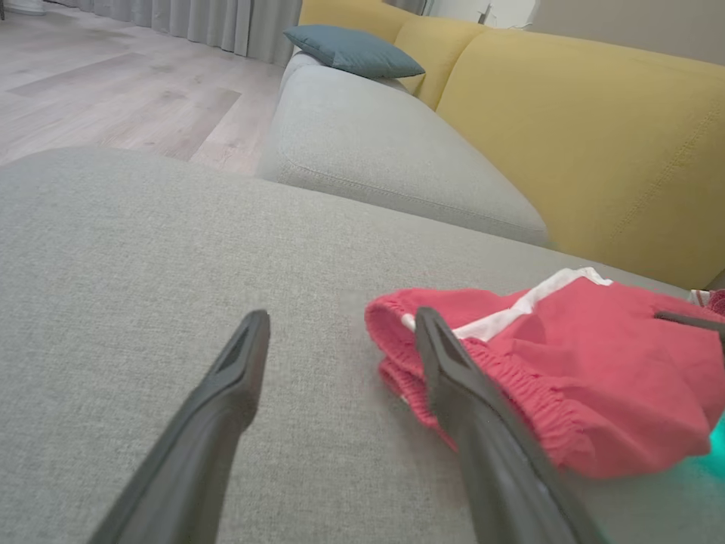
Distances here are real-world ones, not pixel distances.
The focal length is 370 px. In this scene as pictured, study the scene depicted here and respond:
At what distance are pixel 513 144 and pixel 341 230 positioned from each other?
81.1cm

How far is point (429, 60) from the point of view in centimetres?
175.1

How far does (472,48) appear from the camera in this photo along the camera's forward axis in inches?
55.10

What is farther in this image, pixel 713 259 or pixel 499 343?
pixel 713 259

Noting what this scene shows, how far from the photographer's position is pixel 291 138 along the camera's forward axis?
0.666 meters

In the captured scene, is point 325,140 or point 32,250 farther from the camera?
point 325,140

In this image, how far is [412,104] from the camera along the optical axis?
1.270 m

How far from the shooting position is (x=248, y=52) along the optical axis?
326.7cm

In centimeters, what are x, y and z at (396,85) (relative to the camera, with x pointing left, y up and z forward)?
(-15.3, 85.0, 171.7)

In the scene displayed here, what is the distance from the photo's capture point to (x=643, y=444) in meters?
0.182

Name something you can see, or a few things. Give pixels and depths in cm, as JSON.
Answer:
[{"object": "blue pillow", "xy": [351, 50], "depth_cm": 153.1}, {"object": "garment", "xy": [596, 362], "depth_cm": 21.0}, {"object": "yellow backrest", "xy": [611, 152], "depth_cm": 70.0}]

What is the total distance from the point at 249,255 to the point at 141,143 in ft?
4.094

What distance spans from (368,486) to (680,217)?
2.442ft

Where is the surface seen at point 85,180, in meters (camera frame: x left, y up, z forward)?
(0.243, 0.080, 0.307)

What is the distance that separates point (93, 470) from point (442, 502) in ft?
0.515

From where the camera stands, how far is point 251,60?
3.220 metres

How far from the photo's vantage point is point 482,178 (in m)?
0.757

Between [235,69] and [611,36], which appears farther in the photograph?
[235,69]
